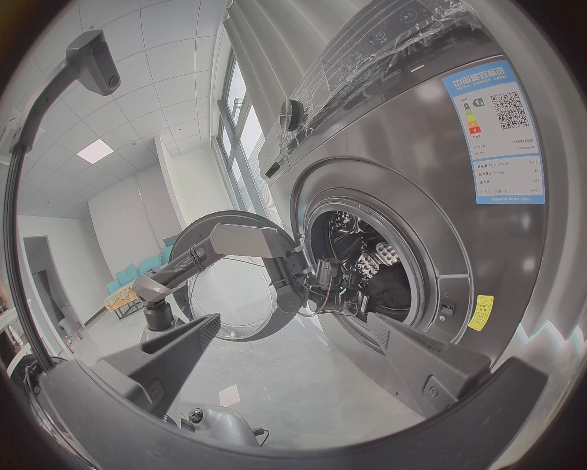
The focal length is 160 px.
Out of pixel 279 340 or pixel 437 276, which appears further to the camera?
pixel 279 340

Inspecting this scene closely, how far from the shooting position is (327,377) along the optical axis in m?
0.477

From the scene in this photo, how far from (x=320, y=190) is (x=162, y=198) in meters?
3.997

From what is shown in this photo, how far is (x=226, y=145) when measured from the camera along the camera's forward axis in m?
3.087

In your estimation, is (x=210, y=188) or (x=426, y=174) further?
(x=210, y=188)

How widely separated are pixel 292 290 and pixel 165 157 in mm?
3853

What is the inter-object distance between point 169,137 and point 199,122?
0.722 m

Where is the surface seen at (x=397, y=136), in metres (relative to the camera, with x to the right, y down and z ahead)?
(0.106, -0.099, 0.127)

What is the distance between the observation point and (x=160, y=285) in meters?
0.310

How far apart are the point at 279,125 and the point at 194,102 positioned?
308.5 cm

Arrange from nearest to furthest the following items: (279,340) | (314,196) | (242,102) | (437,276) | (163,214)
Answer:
(437,276), (314,196), (279,340), (242,102), (163,214)

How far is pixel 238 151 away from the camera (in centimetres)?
251.1

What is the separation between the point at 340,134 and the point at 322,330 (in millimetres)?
831

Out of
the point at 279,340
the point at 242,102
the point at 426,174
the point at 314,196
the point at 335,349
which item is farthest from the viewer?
the point at 242,102

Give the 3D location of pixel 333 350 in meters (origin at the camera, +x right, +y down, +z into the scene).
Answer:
(0.177, 0.510, 0.590)

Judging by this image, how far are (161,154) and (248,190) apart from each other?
2023 mm

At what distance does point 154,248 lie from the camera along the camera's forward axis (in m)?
2.954

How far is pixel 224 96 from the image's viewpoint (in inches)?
81.27

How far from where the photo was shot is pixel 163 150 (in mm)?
2414

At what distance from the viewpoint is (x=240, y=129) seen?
7.036 ft

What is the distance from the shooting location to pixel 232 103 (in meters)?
2.008

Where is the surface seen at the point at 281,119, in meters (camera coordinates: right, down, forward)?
(-0.023, -0.223, 0.265)

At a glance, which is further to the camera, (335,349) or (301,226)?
(335,349)
